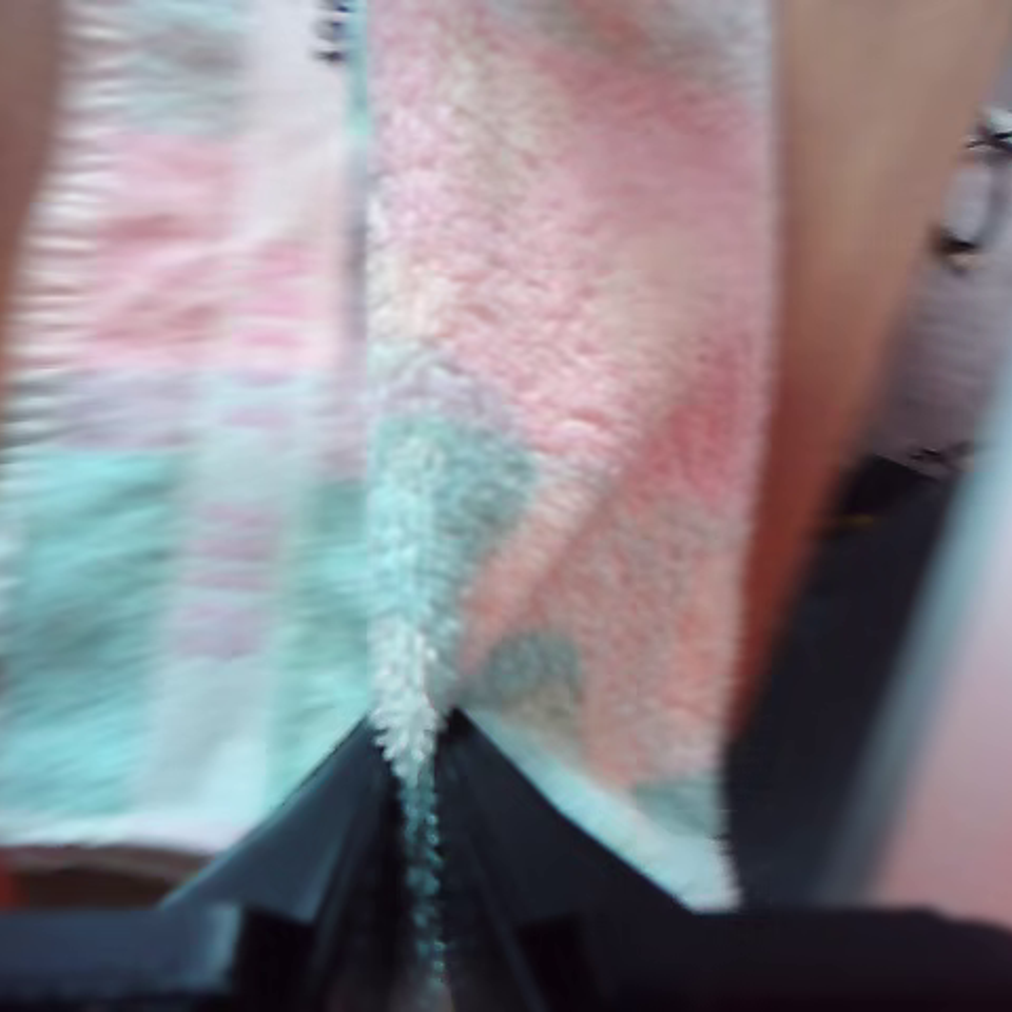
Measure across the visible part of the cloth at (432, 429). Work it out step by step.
Physical span ≈ 15.7 cm
Opposite edges: (5, 395), (757, 455)
Span in the image = sqrt((757 - 5)^2 + (455 - 395)^2) = 754 px
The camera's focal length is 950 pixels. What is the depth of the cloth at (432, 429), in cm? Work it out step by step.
Depth = focal length * physical span / span in the image = 950 * 15.7 / 754 = 19.8 cm
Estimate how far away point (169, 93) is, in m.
0.212
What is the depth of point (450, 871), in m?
0.104
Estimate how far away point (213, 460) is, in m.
0.193
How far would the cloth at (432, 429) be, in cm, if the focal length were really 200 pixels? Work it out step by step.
Depth = focal length * physical span / span in the image = 200 * 15.7 / 754 = 4.2 cm
